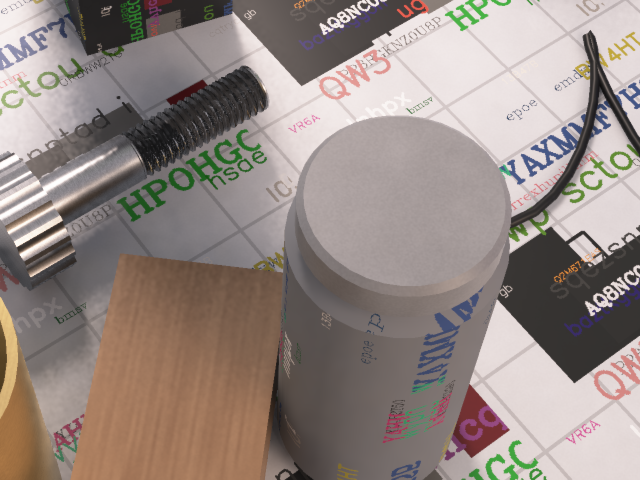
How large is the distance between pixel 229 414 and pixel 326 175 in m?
0.110

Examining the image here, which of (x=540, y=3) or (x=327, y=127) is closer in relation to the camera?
(x=327, y=127)

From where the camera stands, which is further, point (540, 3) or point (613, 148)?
point (540, 3)

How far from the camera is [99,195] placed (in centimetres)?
49.0

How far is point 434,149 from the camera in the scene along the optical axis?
0.364 metres

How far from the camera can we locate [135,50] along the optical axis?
56.0 cm

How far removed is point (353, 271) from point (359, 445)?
0.095 meters

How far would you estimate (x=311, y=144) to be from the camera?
1.769 feet

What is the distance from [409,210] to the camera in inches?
13.89

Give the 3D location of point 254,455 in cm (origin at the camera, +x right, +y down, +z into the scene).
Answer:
(-2.1, 6.9, 42.6)

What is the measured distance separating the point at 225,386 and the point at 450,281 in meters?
0.121

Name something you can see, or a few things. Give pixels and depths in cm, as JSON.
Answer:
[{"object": "bolt", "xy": [110, 173], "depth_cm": 49.0}]

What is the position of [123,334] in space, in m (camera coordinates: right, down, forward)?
(-0.066, 0.032, 0.447)

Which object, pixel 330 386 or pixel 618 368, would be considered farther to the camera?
pixel 618 368

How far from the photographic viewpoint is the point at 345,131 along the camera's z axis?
36.5cm

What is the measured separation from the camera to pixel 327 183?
356 mm

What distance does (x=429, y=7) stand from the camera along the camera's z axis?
0.580 metres

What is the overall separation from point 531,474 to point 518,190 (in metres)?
0.120
